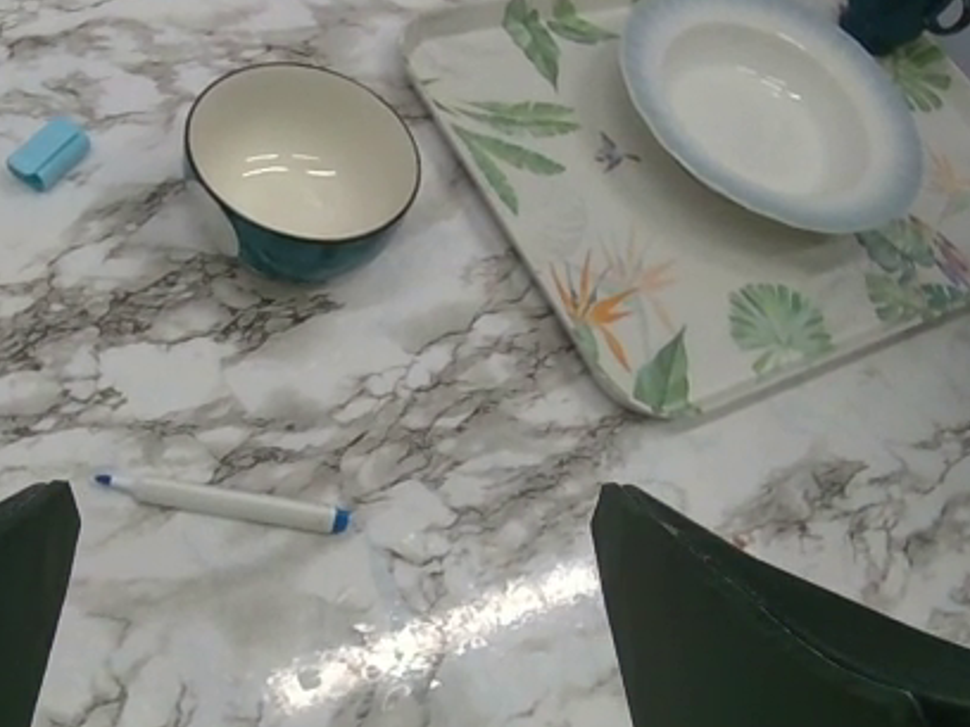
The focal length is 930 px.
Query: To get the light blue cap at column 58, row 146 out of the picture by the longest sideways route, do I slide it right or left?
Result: Right.
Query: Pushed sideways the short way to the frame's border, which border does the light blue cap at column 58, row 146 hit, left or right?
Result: Left.
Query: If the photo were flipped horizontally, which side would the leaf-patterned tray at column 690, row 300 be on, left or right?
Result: Left.
